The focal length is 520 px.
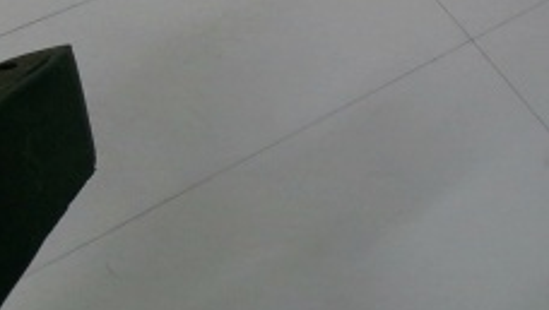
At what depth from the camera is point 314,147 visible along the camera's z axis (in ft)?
0.62

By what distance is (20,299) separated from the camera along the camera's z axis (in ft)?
0.56

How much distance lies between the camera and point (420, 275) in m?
0.17

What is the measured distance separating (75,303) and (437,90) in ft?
0.48

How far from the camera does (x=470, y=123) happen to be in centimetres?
19.4

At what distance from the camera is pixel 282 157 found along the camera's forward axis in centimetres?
18.9

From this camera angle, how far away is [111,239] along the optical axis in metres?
0.18

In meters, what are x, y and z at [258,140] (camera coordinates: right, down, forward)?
(-0.005, -0.006, 0.192)

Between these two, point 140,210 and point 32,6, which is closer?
point 140,210

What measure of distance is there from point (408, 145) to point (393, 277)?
0.159 ft

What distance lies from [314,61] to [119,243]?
0.10m

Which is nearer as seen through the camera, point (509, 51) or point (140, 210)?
point (140, 210)

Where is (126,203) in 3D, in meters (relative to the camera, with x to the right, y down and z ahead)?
(-0.050, 0.016, 0.183)

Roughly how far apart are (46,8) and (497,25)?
0.19 metres

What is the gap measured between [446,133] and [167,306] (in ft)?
0.38

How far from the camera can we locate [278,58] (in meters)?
0.20

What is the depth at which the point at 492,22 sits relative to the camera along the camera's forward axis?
212 mm

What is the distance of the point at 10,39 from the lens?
20.7cm

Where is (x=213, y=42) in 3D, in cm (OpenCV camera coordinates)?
(-2.4, -4.5, 20.8)

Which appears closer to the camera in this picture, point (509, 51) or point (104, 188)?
point (104, 188)

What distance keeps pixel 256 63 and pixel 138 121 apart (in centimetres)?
5.0
